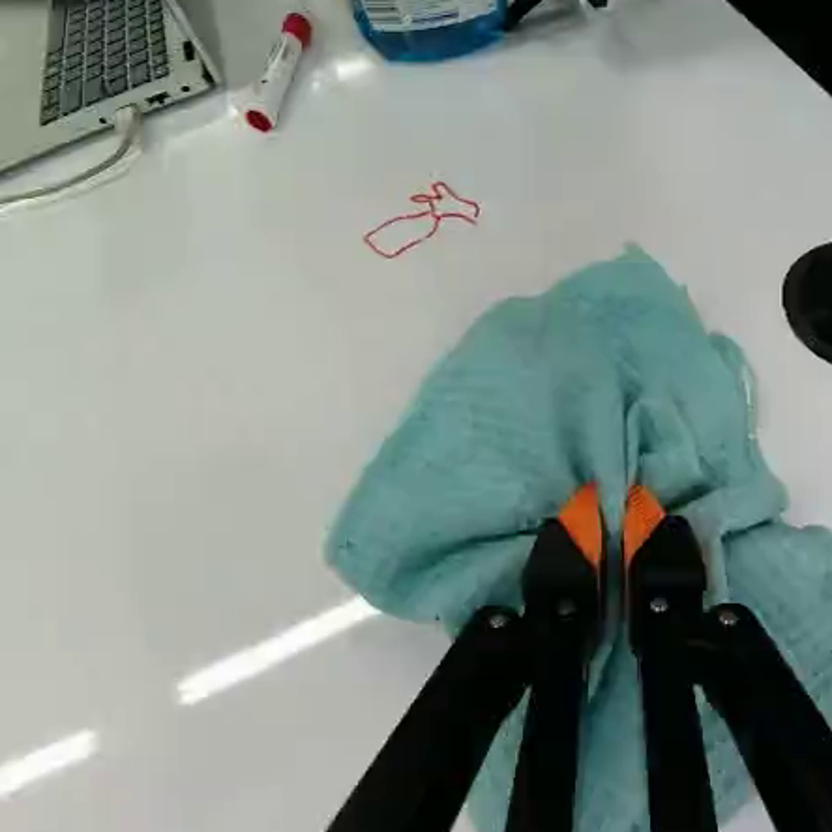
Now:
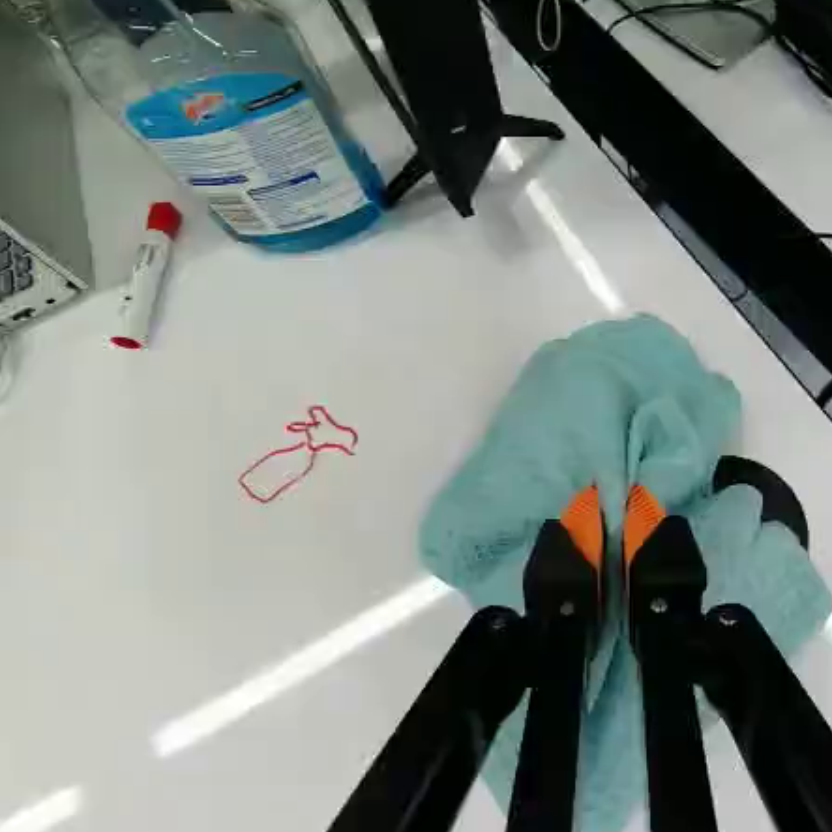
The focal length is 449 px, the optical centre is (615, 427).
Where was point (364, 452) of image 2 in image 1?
[484, 224]
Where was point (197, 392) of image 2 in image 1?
[324, 167]
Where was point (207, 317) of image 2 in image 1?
[334, 110]
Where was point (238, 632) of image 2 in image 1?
[361, 360]
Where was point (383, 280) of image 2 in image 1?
[503, 85]
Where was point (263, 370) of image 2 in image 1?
[388, 152]
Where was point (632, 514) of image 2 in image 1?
moved
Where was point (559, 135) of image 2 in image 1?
out of view
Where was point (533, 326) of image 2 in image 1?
[651, 127]
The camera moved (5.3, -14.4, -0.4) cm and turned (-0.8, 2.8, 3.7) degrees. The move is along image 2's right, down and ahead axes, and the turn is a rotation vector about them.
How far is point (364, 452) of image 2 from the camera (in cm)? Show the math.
Match in image 1: (484, 224)
Lens distortion: small
Corrected for the turn = (484, 224) rotated by (0.8, -2.8, -3.7) degrees = (445, 223)
Disparity in y = 223 − 452 = -229 px
Pixels from centre = 223 − 427 = -204 px
Depth = (focal length × move down − pixels from centre × move ahead) / disparity = (449 × (-14.4) − (-204) × (-0.4)) / (-229) = (-6465.6 − 81.6) / (-229) = -6547.2 / (-229) = 28.6 cm
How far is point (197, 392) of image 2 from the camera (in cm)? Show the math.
Match in image 1: (324, 167)
Lens distortion: small
Corrected for the turn = (324, 167) rotated by (0.8, -2.8, -3.7) degrees = (272, 170)
Disparity in y = 170 − 392 = -222 px
Pixels from centre = 170 − 427 = -257 px
Depth = (focal length × move down − pixels from centre × move ahead) / disparity = (449 × (-14.4) − (-257) × (-0.4)) / (-222) = (-6465.6 − 102.8) / (-222) = -6568.4 / (-222) = 29.6 cm
